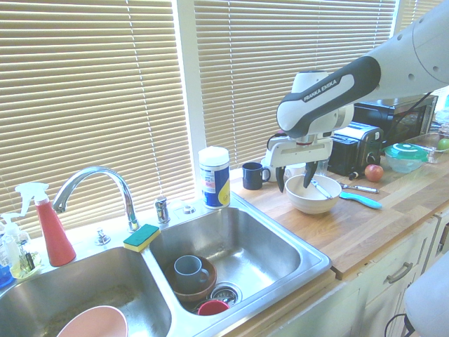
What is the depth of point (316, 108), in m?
0.525
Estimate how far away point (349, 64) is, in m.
0.456
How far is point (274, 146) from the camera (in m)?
0.732
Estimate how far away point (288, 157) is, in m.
0.763
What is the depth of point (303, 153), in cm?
77.2
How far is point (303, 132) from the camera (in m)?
0.583
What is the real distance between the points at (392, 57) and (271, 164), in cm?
39.5
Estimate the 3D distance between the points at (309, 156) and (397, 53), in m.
0.397
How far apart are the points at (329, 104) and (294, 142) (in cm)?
24.0
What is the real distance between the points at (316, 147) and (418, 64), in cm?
39.7
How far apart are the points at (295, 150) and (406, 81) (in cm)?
36.5
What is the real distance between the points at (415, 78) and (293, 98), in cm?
21.6
